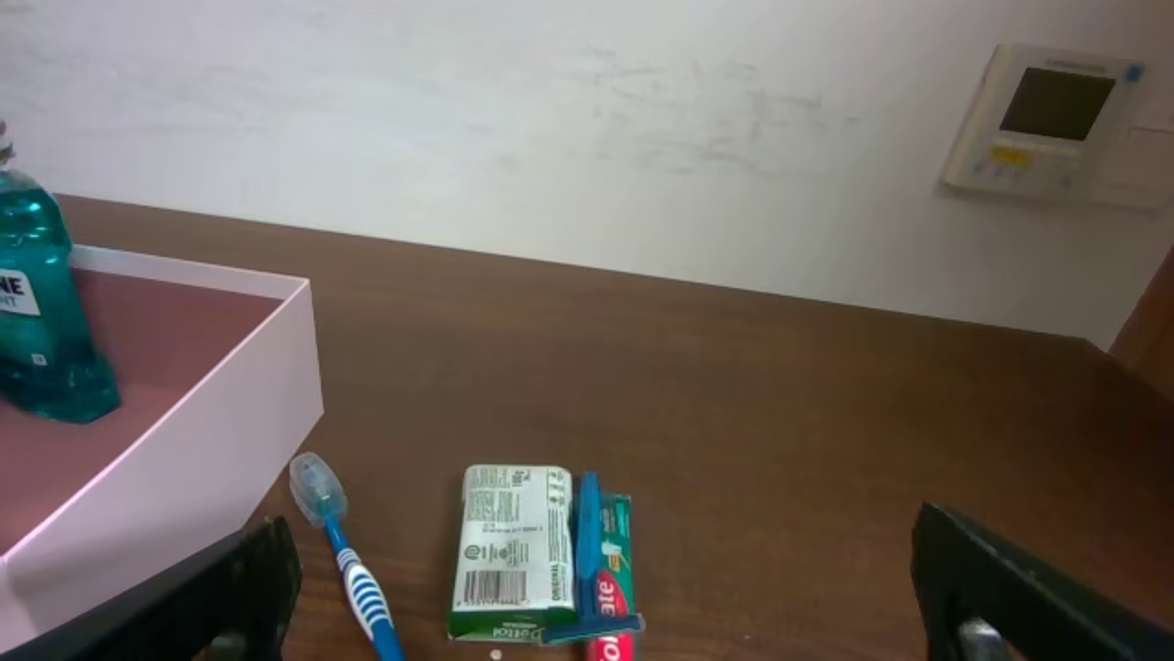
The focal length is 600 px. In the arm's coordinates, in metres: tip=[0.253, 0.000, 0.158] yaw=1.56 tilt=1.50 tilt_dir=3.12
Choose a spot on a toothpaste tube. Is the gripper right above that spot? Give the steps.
Toothpaste tube: pixel (613, 577)
Spot straight below the gripper: below the image
Gap right in the image ≈ 0.035 m
Gap up in the image ≈ 0.113 m
Image right, in the arm's axes = (cos(yaw), sin(yaw)) = (cos(1.56), sin(1.56)) = (0.011, 1.000)
Image up, in the arm's axes = (-sin(yaw), cos(yaw)) = (-1.000, 0.011)
Move = gap right × image right + gap up × image up = 0.035 × (0.011, 1.000) + 0.113 × (-1.000, 0.011) = (-0.113, 0.036) m
Goal = tip + move = (0.253, 0.000) + (-0.113, 0.036) = (0.140, 0.036) m
Length of the move = √((-0.113)² + 0.036²) = 0.119 m
Lined up (within 0.02 m)? 0.119 ≥ 0.02, so no
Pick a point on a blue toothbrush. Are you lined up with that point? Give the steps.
Blue toothbrush: pixel (316, 487)
Spot straight below the gripper: below the image
Gap right in the image ≈ -0.112 m
Gap up in the image ≈ 0.150 m
Image right, in the arm's axes = (cos(yaw), sin(yaw)) = (cos(1.56), sin(1.56)) = (0.011, 1.000)
Image up, in the arm's axes = (-sin(yaw), cos(yaw)) = (-1.000, 0.011)
Move = gap right × image right + gap up × image up = -0.112 × (0.011, 1.000) + 0.150 × (-1.000, 0.011) = (-0.151, -0.110) m
Goal = tip + move = (0.253, 0.000) + (-0.151, -0.110) = (0.102, -0.110) m
Length of the move = √((-0.151)² + (-0.110)²) = 0.187 m
Lined up (within 0.02 m)? 0.187 ≥ 0.02, so no
